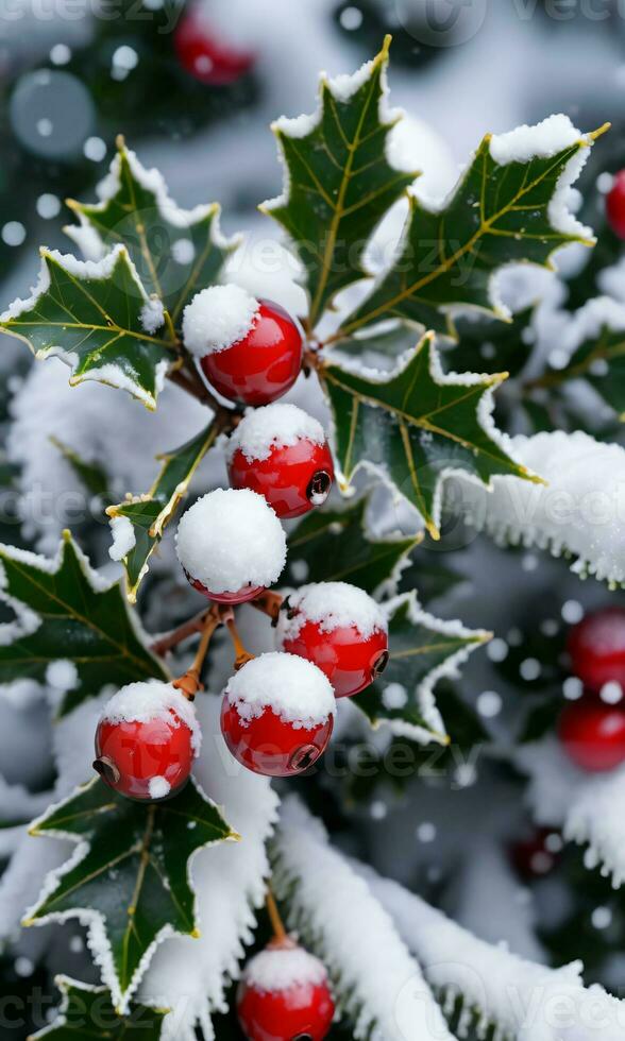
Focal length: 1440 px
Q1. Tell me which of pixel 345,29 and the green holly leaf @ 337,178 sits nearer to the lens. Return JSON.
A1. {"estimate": "green holly leaf @ 337,178"}

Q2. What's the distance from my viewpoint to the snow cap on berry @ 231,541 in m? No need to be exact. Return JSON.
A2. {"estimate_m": 0.11}

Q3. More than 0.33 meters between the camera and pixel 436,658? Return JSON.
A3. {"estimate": false}

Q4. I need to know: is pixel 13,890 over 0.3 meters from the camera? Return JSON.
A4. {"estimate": false}

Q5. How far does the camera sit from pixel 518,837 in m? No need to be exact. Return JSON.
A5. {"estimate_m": 0.16}

